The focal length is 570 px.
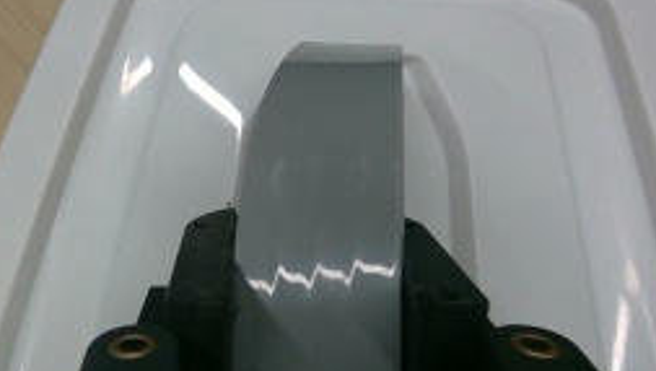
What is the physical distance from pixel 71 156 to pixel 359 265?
0.314 ft

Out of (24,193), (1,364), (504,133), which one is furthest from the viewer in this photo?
(504,133)

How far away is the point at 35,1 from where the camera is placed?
1.314ft

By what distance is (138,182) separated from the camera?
14.5 cm

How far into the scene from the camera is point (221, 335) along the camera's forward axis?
0.242 ft

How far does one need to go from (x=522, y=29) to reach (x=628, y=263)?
7.2 cm

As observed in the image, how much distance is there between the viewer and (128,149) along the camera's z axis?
15.3cm

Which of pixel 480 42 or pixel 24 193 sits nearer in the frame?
pixel 24 193

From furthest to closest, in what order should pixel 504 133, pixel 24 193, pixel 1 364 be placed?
1. pixel 504 133
2. pixel 24 193
3. pixel 1 364

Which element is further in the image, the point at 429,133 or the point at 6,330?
the point at 429,133

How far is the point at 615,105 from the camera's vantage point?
0.518ft

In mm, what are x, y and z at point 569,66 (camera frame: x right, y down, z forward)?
(64, -32, 165)

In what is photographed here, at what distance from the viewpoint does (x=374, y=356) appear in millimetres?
80

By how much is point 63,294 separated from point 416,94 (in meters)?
0.11

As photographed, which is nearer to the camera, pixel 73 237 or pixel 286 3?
pixel 73 237

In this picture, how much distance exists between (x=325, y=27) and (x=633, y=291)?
10.2 centimetres

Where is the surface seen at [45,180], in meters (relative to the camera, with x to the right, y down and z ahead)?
(-0.067, -0.001, 0.126)

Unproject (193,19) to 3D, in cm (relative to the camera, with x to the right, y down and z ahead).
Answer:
(-4.1, -5.0, 16.9)

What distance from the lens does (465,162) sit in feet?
0.53

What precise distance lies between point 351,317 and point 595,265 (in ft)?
0.26

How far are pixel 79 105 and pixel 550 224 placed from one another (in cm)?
12.6

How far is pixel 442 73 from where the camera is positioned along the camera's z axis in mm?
167

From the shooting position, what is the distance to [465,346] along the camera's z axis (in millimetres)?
78
